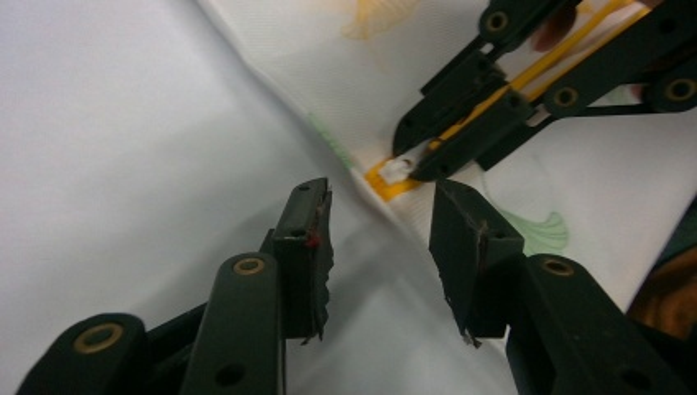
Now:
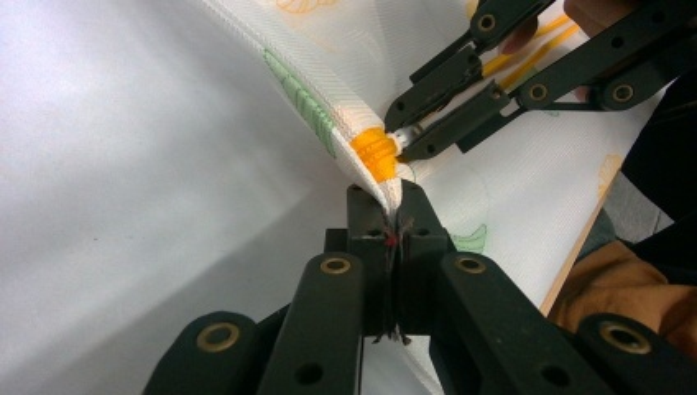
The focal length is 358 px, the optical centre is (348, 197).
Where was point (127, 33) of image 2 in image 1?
[207, 54]
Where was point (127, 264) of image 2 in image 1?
[208, 232]
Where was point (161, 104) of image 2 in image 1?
[233, 108]
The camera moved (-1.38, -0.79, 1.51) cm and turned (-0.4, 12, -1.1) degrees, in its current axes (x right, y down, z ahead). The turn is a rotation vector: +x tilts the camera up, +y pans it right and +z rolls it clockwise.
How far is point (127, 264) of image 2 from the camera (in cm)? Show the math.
Same point in image 1: (208, 232)
Lens distortion: small
Without the rotation = (208, 232) rotated by (0.4, -12, 1.1) degrees = (112, 230)
Disparity in y = 230 - 264 = -34 px
Pixels from centre = 230 - 197 = 33 px
Depth = (focal length · move down - pixels from centre · move ahead) / disparity = (358 · (-0.79) - 33 · 1.51) / (-34) = (-282.82 - 49.83) / (-34) = -332.65 / (-34) = 9.8 cm
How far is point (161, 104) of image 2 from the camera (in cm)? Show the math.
Same point in image 1: (233, 108)
Lens distortion: small
Without the rotation = (233, 108) rotated by (0.4, -12, 1.1) degrees = (145, 93)
Disparity in x = 145 - 161 = -16 px
Pixels from centre = 145 - 348 = -203 px
Depth = (focal length · move right - pixels from centre · move ahead) / disparity = (358 · (-1.38) - (-203) · 1.51) / (-16) = (-494.04 - (-306.53)) / (-16) = -187.51 / (-16) = 11.7 cm
